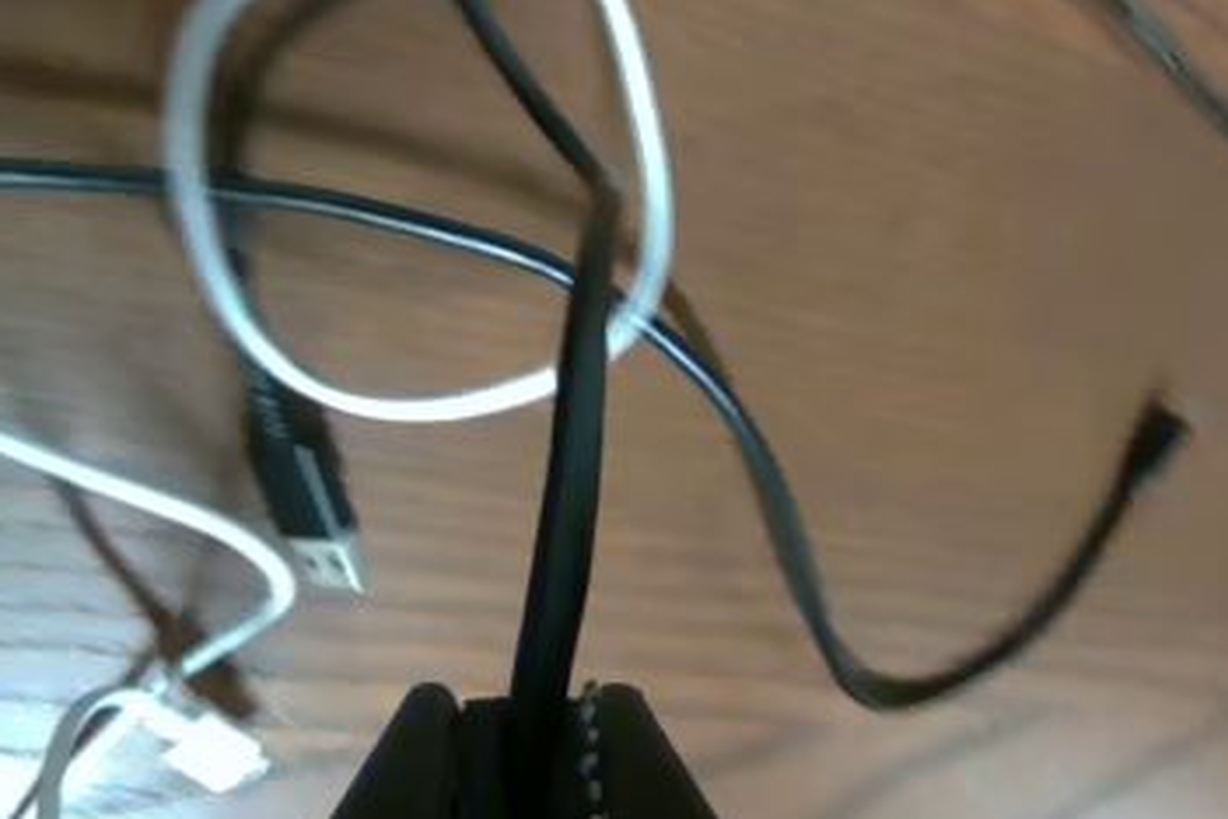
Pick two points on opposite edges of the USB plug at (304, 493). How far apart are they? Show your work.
Physical size ≈ 4.4 cm
Opposite edges: (267, 381), (337, 591)
Size in pixels = √((337 - 267)² + (591 - 381)²) = 221 px
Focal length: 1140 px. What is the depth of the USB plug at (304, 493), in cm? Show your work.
Distance = focal length × physical size / size in pixels = 1140 × 4.4 / 221 = 22.7 cm
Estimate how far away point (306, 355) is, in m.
0.211
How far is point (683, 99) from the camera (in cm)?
23.8
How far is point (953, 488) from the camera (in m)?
0.294
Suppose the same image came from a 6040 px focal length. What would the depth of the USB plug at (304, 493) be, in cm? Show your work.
Distance = focal length × physical size / size in pixels = 6040 × 4.4 / 221 = 120.3 cm
